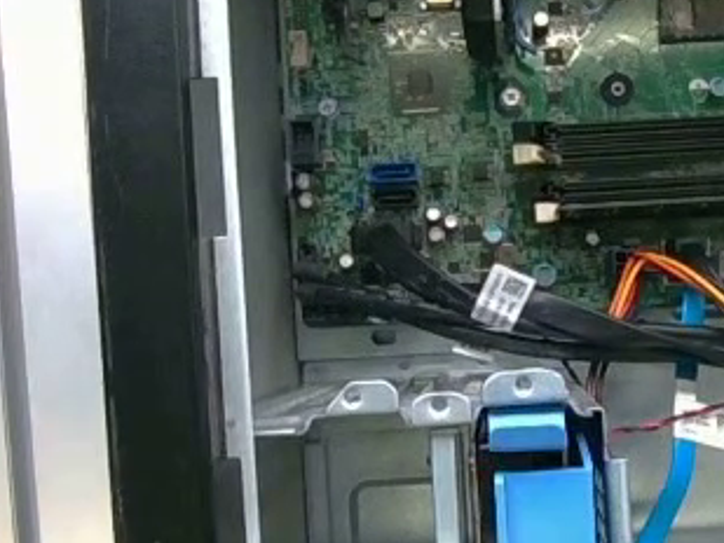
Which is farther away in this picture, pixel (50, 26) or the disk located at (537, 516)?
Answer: Pixel (50, 26).
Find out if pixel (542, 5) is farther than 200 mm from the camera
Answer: Yep.
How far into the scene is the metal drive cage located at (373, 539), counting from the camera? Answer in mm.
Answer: ~352 mm.
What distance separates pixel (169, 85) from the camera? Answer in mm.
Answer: ~189 mm.
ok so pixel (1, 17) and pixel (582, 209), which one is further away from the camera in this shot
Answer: Pixel (1, 17).
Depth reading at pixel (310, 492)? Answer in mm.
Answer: ~355 mm.
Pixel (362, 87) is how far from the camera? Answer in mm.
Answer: ~344 mm.
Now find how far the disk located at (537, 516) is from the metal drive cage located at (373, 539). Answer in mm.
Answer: ~171 mm.
